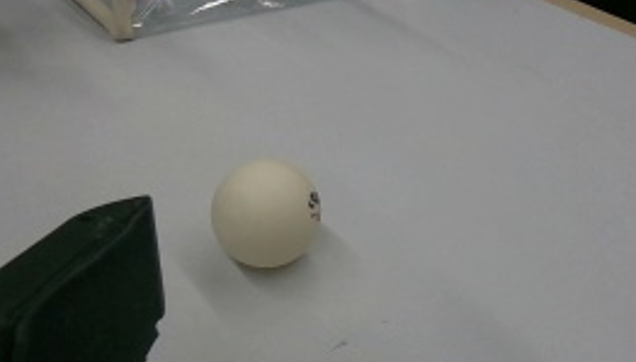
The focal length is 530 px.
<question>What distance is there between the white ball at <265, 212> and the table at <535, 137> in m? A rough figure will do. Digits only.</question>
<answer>0.18</answer>
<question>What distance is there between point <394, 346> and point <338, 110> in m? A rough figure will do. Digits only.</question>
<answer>0.15</answer>
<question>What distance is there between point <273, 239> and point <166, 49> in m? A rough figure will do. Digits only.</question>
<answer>0.20</answer>
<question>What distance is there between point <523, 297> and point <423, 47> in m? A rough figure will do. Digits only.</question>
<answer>0.22</answer>
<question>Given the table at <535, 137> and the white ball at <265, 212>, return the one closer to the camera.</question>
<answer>white ball</answer>
